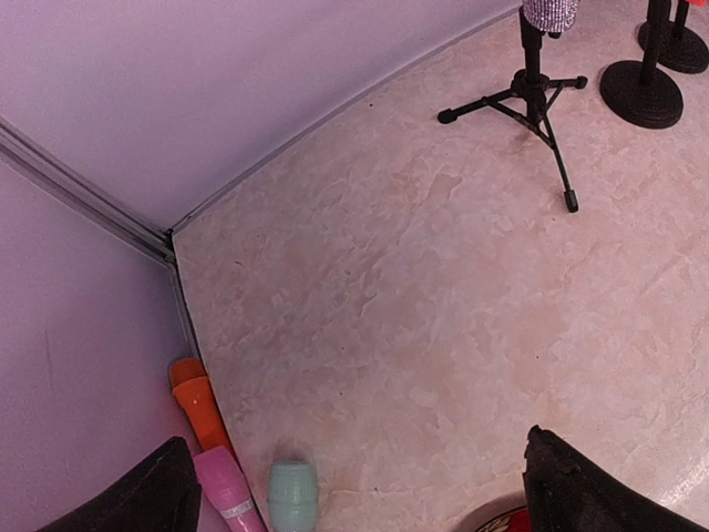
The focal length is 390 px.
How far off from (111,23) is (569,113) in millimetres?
512

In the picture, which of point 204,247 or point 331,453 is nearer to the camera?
point 331,453

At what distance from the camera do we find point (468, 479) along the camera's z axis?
28.0 centimetres

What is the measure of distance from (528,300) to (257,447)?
0.293 m

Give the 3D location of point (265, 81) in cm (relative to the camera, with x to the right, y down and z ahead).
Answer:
(-11.3, -23.2, 44.6)

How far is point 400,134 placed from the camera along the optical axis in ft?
1.466

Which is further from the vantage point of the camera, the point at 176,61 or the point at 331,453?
the point at 176,61

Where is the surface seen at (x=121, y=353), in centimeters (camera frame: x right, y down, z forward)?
(-24.9, 9.2, 35.9)

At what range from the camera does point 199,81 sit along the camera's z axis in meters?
0.404

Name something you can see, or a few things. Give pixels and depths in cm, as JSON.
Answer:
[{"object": "tripod stand", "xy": [532, 94], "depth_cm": 32.6}]

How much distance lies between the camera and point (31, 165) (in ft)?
1.112

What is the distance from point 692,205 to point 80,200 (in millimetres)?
702

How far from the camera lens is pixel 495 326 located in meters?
0.324

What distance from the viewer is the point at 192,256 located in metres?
0.490

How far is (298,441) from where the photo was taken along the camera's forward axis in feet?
1.127

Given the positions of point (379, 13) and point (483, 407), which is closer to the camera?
point (483, 407)

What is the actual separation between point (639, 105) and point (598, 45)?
0.135 m

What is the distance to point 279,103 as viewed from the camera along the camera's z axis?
0.480m
